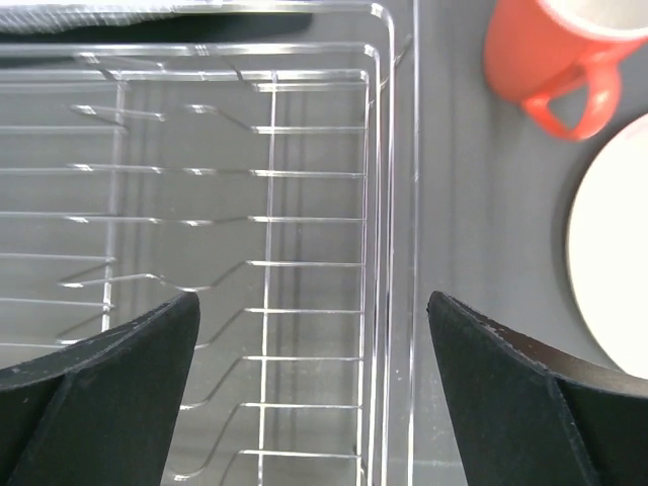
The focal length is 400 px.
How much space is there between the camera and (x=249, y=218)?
28.7 centimetres

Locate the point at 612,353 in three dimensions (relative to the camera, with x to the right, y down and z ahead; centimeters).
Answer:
(18.9, 7.1, 25.8)

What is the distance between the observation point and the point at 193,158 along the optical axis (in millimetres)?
295

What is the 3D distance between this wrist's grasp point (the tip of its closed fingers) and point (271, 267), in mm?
140

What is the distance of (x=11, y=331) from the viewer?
293 millimetres

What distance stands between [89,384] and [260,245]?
0.210m

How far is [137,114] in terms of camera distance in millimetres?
299

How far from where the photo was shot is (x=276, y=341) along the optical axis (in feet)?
0.921

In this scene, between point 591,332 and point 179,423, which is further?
point 179,423

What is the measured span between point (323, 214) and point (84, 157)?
18.8 cm

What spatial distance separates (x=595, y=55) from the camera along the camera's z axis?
0.638ft

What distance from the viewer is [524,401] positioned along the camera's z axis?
0.080 meters

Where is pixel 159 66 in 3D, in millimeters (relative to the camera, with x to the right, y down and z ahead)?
(-126, -138, 302)

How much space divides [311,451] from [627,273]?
247 millimetres

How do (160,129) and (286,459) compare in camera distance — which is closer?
(286,459)

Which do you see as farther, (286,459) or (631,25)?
(286,459)

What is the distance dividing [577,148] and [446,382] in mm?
233

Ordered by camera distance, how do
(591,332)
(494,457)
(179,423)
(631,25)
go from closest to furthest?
1. (494,457)
2. (631,25)
3. (591,332)
4. (179,423)

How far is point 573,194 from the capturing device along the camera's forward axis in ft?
0.906

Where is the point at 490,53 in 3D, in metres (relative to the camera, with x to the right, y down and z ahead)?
(0.111, -0.129, 0.262)

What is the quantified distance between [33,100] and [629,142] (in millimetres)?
438

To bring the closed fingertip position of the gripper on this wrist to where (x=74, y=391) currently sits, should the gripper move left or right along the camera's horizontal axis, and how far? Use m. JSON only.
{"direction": "left", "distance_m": 0.043}

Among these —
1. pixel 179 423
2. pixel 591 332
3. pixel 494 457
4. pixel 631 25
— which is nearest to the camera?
pixel 494 457

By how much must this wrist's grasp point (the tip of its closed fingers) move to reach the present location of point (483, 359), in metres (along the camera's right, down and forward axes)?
(0.044, 0.009, -0.049)

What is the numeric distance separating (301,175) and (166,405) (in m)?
0.200

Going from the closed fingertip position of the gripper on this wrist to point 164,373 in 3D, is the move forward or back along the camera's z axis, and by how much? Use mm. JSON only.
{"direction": "back", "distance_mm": 34}

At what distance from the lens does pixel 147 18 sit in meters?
0.297
